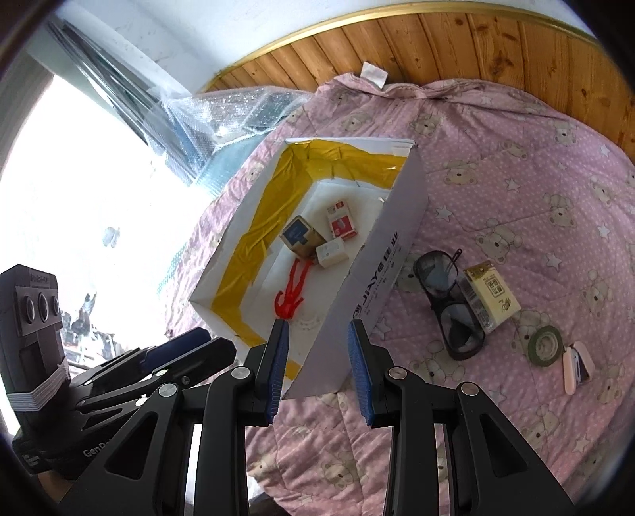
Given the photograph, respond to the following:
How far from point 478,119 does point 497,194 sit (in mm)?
168

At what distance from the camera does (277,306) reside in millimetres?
378

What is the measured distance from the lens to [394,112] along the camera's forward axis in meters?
0.43

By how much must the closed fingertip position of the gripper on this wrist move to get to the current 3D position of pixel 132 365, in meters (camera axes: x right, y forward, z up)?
(-0.135, 0.001, -0.039)

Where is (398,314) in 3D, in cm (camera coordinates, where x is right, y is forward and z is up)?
(10.7, 29.6, -6.6)

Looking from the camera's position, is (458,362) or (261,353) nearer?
(261,353)

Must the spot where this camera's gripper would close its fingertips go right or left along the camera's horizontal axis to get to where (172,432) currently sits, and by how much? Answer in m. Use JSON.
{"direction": "left", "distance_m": 0.043}

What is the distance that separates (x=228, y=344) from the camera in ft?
0.45

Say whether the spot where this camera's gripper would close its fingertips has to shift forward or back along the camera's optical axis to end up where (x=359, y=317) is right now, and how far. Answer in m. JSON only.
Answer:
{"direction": "forward", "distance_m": 0.129}

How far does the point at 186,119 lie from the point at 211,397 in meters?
1.07

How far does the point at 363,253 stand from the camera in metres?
0.22

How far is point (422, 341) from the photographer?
266mm

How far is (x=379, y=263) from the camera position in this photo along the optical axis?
251 millimetres

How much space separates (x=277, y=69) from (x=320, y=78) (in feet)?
0.52

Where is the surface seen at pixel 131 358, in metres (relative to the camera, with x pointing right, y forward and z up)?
(-0.135, 0.132, -0.070)

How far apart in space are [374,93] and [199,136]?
0.77 m

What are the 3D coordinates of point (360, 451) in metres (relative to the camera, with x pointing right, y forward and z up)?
(0.058, 0.240, -0.240)

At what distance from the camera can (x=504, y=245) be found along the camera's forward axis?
25.0cm

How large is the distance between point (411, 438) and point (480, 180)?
1.244ft

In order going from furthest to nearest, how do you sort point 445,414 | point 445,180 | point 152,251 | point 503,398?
point 152,251 > point 445,180 > point 503,398 > point 445,414

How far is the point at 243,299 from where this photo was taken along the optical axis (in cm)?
41.2

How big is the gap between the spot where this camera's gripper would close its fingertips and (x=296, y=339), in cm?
24.0

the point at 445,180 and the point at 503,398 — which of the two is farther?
the point at 445,180

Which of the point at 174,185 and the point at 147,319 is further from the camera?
the point at 174,185

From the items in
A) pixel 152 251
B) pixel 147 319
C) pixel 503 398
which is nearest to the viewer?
pixel 503 398

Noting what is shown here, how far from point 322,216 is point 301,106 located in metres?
0.34

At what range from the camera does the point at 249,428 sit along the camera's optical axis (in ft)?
1.07
